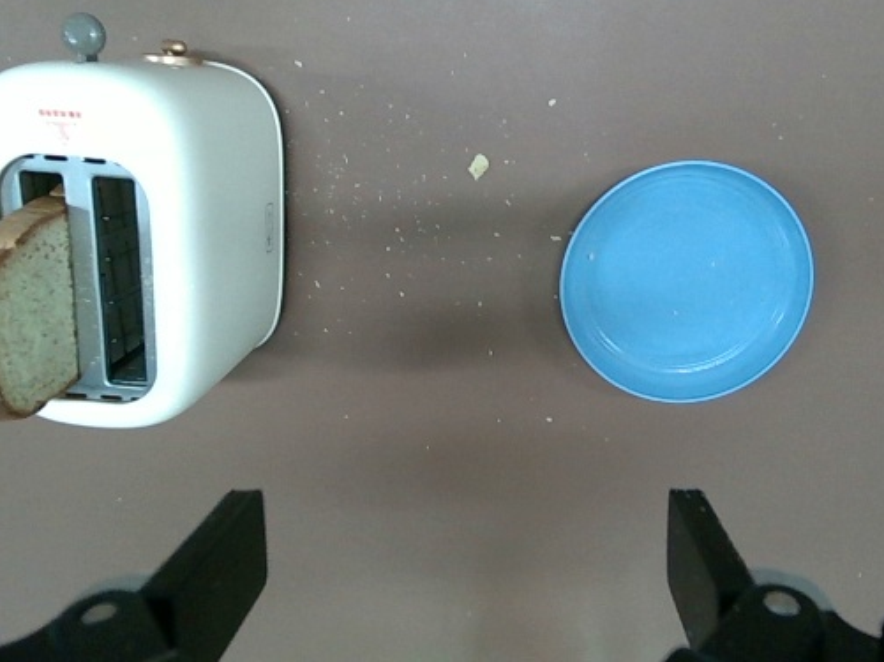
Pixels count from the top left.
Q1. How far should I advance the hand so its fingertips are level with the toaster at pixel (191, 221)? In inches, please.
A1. approximately 9.4 inches

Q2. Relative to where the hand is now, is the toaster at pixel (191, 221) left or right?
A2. left

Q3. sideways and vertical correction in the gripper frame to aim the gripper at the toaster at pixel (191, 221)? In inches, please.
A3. left by 7.0 inches, then up by 2.2 inches

